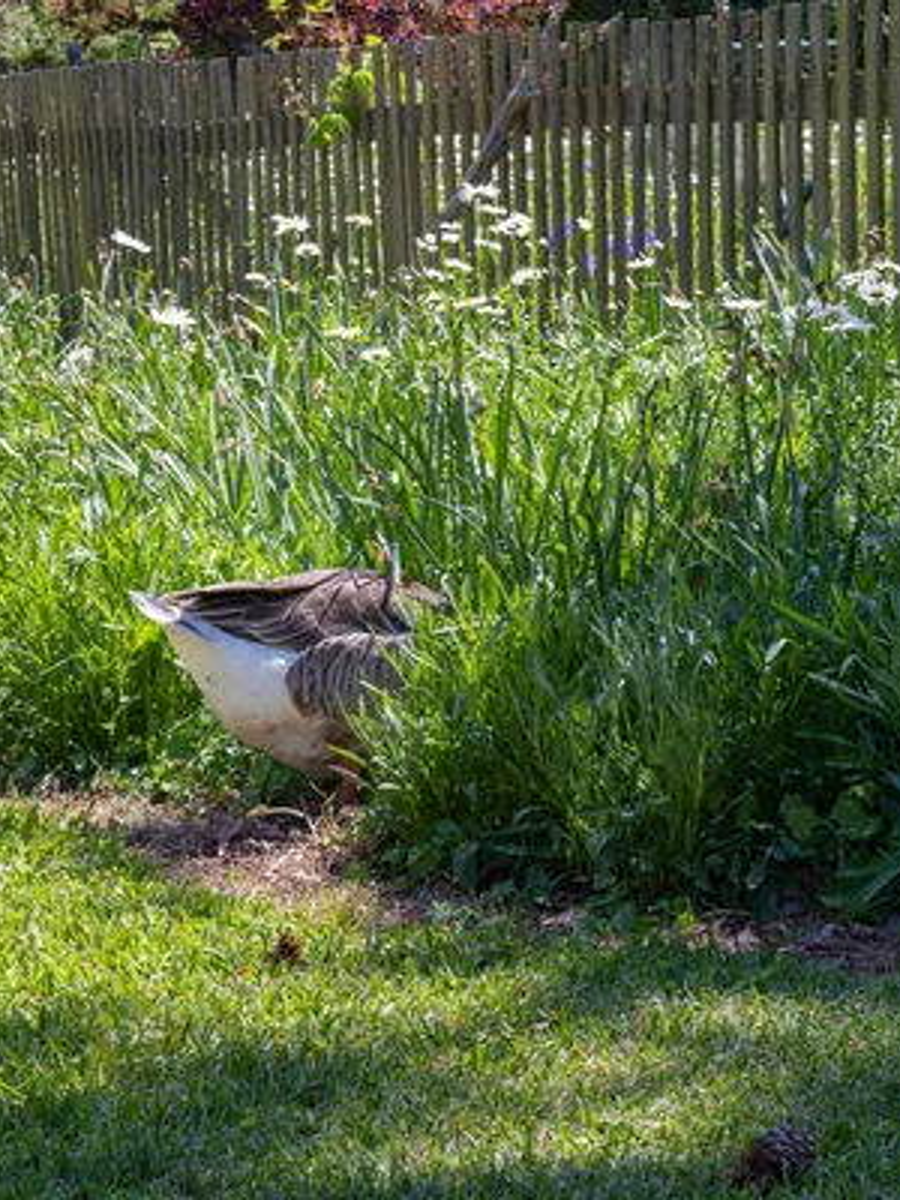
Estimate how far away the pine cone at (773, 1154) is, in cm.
314.6
